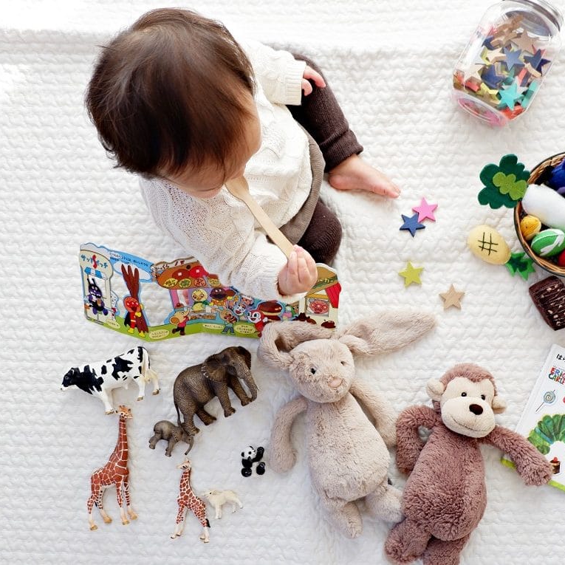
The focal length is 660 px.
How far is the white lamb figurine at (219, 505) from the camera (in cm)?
98.7
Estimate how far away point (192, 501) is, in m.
0.991
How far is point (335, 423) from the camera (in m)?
0.957
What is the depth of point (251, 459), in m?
0.995
